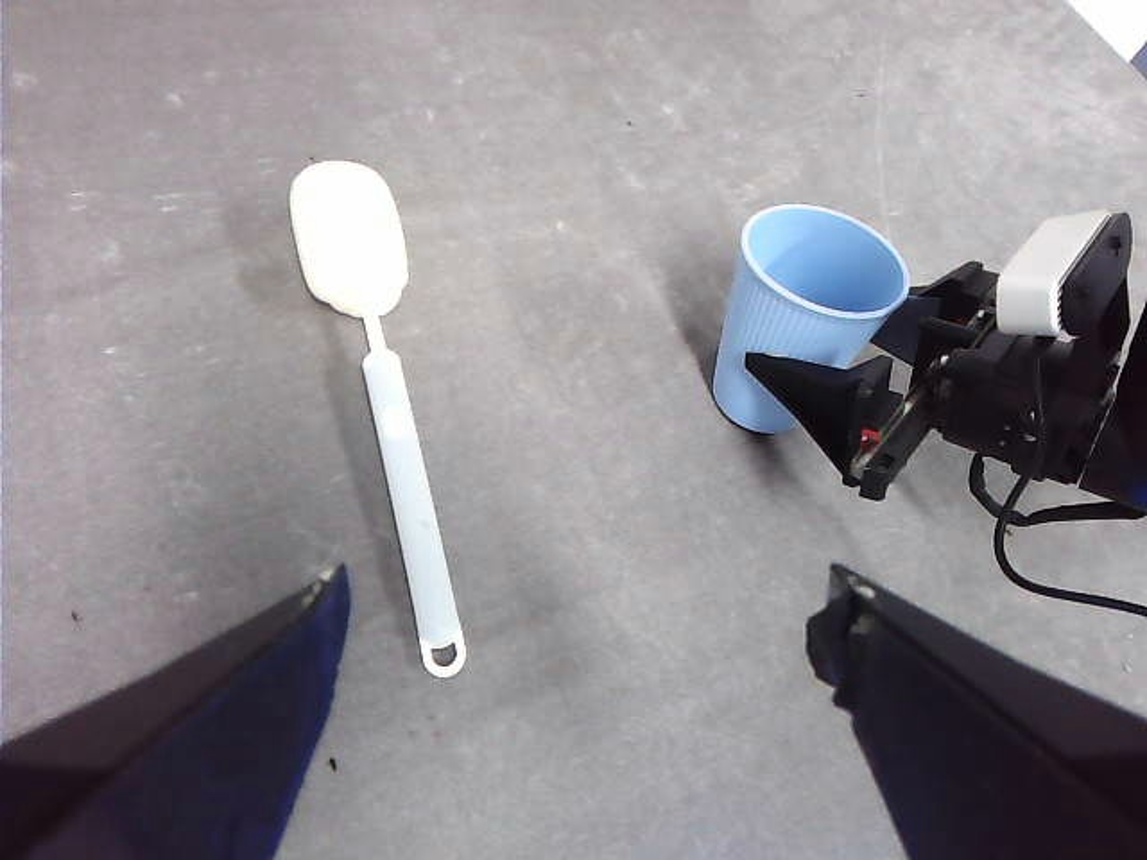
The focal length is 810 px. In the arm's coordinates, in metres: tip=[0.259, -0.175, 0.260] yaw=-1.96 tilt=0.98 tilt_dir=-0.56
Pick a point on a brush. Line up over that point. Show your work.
Brush: pixel (404, 486)
Where the gripper would land: (443, 837)
Offset right in the picture ≈ -0.035 m
Offset up in the picture ≈ 0.147 m
Picture right, in the arm's axes = (cos(yaw), sin(yaw)) = (cos(-1.96), sin(-1.96)) = (-0.379, -0.925)
Picture up, in the arm's axes = (-sin(yaw), cos(yaw)) = (0.925, -0.379)
Move = offset right × picture right + offset up × picture up = -0.035 × (-0.379, -0.925) + 0.147 × (0.925, -0.379) = (0.149, -0.023) m
Goal = tip + move = (0.259, -0.175) + (0.149, -0.023) = (0.408, -0.198) m
Length of the move = √(0.149² + (-0.023)²) = 0.151 m
Lined up before the move (within 0.02 m)? 0.151 ≥ 0.02, so no
